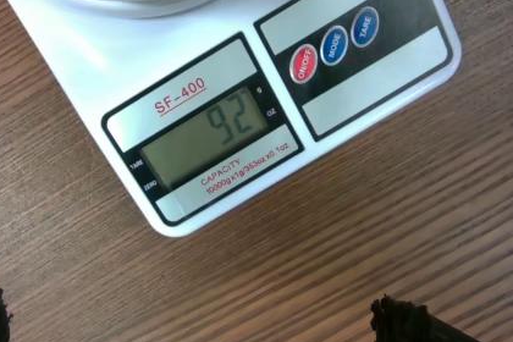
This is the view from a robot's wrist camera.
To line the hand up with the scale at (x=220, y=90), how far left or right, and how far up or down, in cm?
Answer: right: 0.8 centimeters; up: 3.3 centimeters
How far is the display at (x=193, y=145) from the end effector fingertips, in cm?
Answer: 8.4 centimeters
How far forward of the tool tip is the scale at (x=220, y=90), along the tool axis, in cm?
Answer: 8.9 centimeters
